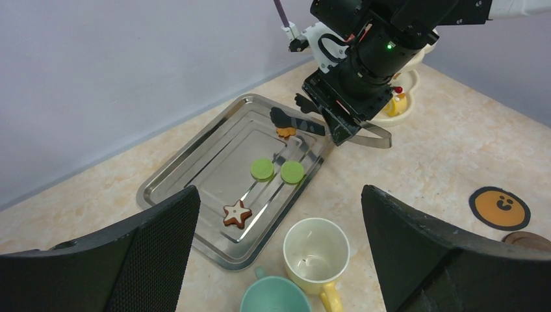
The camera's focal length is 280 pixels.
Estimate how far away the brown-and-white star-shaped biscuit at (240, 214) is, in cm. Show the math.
Actual span ≈ 4.4 cm
Opposite edges: (226, 213), (252, 215)
Apparent span = √((252 − 226)² + (215 − 213)²) = 26 px
Depth = focal length × actual span / apparent span = 280 × 4.4 / 26 = 47.4 cm
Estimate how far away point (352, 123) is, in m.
0.380
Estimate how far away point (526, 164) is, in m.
0.520
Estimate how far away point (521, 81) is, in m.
0.624
